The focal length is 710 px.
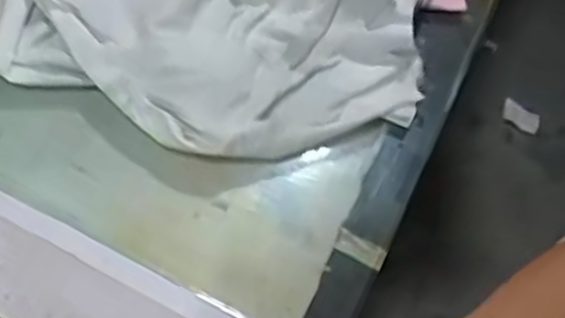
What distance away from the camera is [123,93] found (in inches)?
16.71

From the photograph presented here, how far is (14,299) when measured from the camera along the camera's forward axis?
0.349m

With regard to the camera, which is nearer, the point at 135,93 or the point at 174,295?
the point at 174,295

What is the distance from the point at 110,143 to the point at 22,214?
72 millimetres

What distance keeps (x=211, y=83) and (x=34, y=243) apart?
0.467ft

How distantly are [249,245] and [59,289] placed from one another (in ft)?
0.356

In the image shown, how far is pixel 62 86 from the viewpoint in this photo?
43.1 cm

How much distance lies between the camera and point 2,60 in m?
0.434

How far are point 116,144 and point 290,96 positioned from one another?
11.0cm

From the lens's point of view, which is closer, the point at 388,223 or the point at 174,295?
the point at 174,295

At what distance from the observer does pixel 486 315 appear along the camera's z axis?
1.038 feet

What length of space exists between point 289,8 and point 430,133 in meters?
0.122

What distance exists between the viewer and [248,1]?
47.9 centimetres

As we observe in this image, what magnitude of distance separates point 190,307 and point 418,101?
0.207 m

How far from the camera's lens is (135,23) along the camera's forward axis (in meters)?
0.443

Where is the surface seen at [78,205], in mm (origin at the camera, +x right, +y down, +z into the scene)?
(-116, 26, 393)

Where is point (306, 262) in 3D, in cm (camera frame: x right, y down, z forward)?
(1.2, 5.8, 40.0)

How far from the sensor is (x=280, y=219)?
1.354ft

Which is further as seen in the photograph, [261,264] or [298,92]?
[298,92]

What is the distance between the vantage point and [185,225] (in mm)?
403

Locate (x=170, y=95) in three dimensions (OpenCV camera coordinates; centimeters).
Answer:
(-6.6, -3.7, 41.8)
